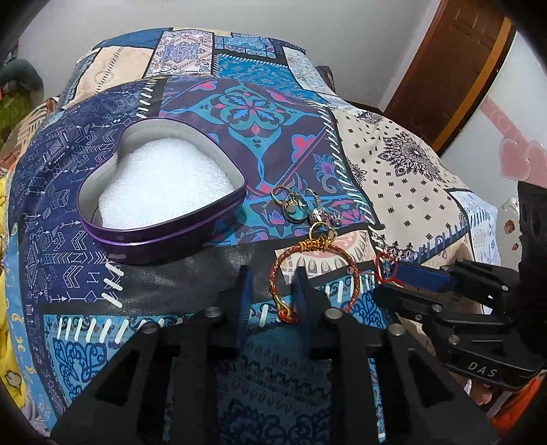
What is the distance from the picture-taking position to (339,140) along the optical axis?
228 millimetres

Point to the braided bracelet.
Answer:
(313, 274)

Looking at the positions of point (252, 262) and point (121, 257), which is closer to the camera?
point (121, 257)

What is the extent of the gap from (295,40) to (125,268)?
1616mm

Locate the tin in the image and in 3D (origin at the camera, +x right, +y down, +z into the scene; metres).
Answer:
(161,192), at (-0.066, -0.017, 0.109)

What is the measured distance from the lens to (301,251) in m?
0.141

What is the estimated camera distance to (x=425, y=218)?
16.8 centimetres

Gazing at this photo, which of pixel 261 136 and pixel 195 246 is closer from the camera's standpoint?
pixel 195 246

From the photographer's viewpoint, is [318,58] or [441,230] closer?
[441,230]

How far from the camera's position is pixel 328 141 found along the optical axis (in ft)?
0.703

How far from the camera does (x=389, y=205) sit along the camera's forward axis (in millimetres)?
196

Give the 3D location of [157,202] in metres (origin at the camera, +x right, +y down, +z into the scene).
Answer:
(-0.066, -0.010, 0.105)

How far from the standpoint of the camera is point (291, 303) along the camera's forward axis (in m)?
0.116

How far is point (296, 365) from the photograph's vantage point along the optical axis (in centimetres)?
9.2

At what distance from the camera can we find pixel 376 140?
24.5cm

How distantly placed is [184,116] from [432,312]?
0.248 meters

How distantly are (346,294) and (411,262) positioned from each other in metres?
0.080

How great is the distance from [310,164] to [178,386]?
0.196 meters

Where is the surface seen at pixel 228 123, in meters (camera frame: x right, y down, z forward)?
(-0.043, -0.089, 0.176)
